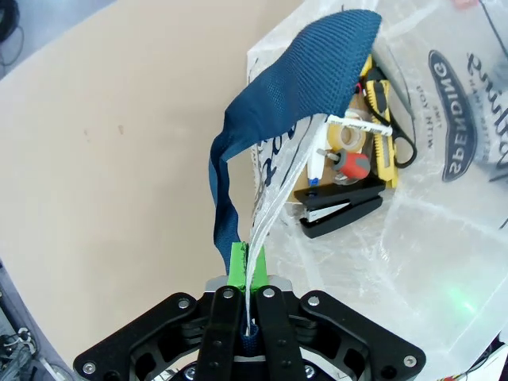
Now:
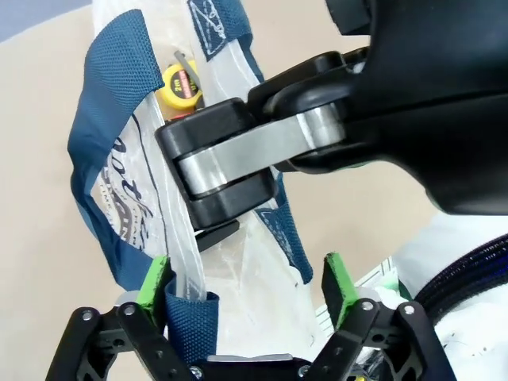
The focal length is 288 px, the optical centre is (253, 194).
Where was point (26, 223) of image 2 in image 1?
[161, 168]
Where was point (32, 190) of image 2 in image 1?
[171, 134]
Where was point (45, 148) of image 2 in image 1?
[187, 93]
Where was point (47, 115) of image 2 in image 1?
[189, 60]
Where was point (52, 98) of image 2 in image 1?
[195, 43]
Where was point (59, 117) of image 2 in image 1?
[203, 62]
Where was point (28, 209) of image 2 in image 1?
[165, 154]
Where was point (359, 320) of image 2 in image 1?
on the gripper
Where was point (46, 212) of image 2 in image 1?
[185, 157]
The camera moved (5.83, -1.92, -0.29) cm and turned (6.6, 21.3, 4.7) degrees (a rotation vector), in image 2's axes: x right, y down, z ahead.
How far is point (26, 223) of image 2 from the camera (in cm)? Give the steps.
Match in image 1: (161, 168)
Lens distortion: too large to triangulate
Depth by eye ≈ 30.5 cm
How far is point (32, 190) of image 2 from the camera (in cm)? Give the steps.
Match in image 1: (171, 134)
Lens distortion: too large to triangulate
Depth by eye ≈ 30.6 cm
